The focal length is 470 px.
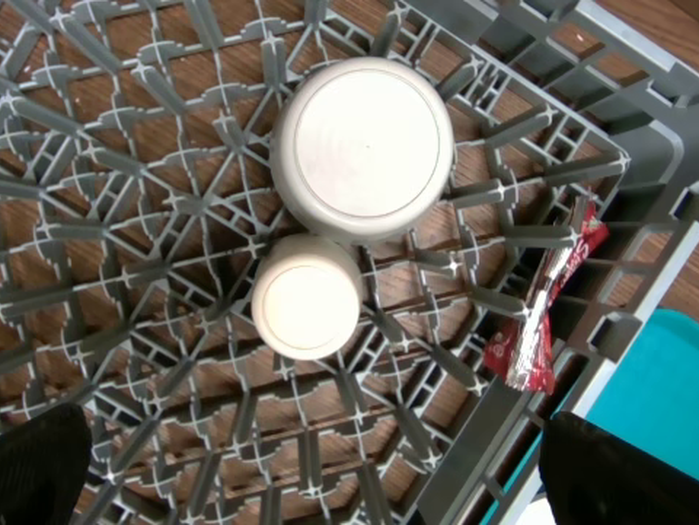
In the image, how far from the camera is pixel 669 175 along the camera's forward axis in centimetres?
33.8

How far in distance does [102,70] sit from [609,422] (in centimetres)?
47.5

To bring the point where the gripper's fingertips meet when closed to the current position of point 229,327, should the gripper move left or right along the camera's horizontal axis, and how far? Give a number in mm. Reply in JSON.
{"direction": "left", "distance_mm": 83}

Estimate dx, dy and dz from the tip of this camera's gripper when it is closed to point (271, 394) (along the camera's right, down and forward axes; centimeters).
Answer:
(-5.2, 6.4, 25.7)

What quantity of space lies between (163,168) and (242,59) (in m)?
0.096

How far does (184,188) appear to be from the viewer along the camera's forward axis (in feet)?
1.113

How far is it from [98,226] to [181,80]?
12.0 centimetres

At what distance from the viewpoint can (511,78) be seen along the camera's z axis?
34.2 cm

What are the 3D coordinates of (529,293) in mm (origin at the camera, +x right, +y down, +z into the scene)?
(115, 20, 311)

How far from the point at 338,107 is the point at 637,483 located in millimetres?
224

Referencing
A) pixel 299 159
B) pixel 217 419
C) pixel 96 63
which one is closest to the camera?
pixel 299 159

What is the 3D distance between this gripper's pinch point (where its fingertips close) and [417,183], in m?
0.192

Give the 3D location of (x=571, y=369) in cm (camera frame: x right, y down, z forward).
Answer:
(14.3, 6.9, 31.3)

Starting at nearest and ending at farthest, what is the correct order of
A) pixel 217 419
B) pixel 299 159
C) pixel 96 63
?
pixel 299 159, pixel 96 63, pixel 217 419

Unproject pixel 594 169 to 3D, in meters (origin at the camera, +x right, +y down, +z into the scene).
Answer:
(0.165, -0.062, 0.329)

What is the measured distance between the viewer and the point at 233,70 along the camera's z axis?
1.089 feet

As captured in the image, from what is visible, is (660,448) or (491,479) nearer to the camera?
(491,479)

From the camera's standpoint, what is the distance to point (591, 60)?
29.9 cm

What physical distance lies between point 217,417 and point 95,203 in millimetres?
184

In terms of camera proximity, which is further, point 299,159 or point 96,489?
point 96,489

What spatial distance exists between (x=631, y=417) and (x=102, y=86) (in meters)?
0.485

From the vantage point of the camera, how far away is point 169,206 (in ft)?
1.119

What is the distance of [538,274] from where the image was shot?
31.1 centimetres

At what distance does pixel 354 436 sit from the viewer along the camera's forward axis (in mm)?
373

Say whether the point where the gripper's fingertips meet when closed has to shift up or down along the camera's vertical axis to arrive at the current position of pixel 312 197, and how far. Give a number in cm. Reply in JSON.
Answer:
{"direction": "up", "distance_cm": 7.1}

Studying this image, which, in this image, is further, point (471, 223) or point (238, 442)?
point (471, 223)

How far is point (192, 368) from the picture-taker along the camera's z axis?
0.344m
